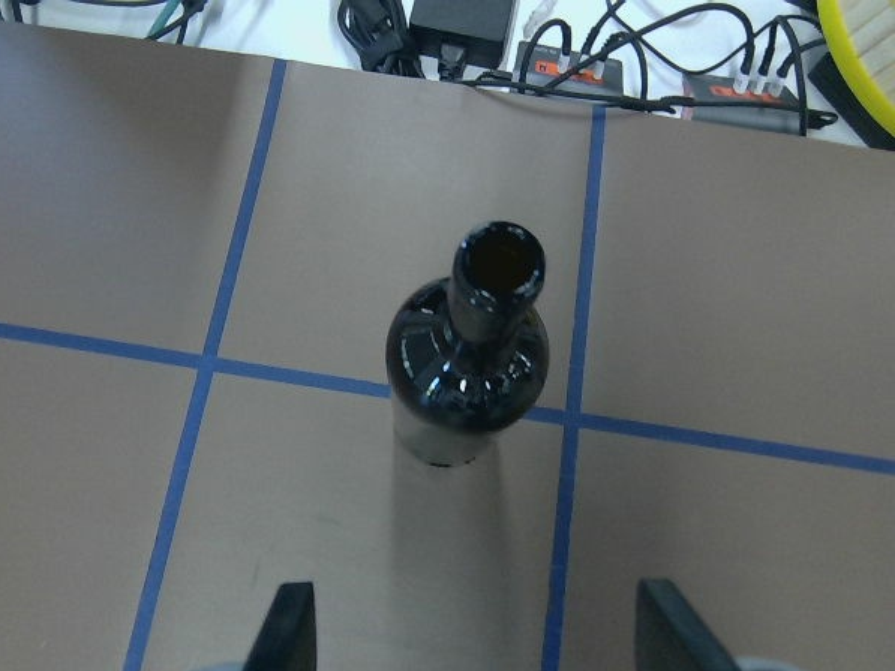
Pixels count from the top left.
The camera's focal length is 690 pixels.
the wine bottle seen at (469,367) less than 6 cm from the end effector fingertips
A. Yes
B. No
B
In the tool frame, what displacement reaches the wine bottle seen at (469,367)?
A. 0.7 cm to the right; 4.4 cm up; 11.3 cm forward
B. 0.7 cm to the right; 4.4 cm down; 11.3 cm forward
A
